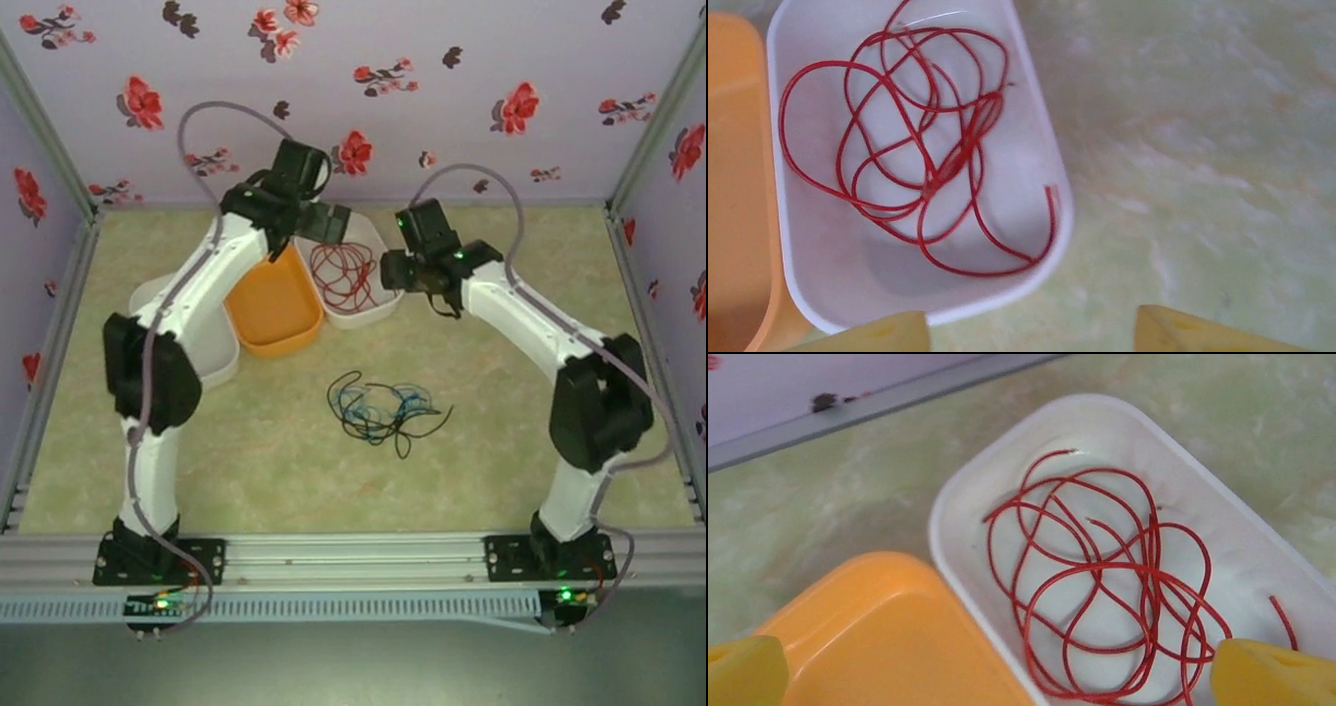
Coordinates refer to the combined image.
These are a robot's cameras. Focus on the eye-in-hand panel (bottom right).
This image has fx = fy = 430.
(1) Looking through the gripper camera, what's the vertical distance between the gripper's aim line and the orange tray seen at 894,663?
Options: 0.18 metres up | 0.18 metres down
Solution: 0.18 metres down
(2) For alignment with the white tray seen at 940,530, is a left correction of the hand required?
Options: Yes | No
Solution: Yes
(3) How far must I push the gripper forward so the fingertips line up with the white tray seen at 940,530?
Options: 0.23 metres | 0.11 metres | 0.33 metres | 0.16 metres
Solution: 0.16 metres
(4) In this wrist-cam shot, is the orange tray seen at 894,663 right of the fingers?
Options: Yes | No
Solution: No
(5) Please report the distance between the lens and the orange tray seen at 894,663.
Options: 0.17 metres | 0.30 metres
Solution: 0.30 metres
